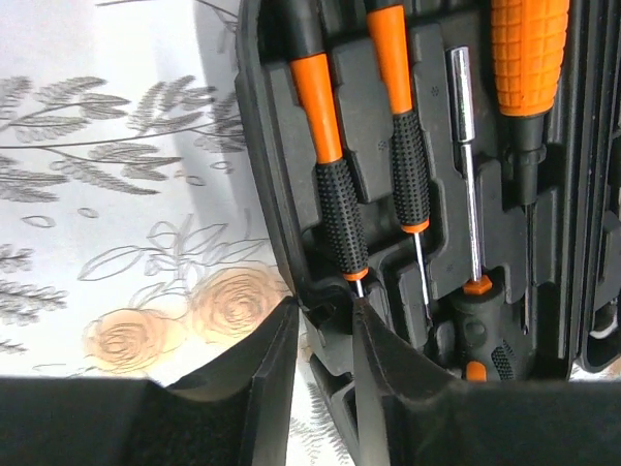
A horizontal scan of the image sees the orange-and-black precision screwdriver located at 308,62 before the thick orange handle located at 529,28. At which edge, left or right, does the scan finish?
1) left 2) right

2)

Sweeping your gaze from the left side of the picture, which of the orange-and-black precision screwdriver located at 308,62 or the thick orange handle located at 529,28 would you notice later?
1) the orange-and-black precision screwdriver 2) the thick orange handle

2)

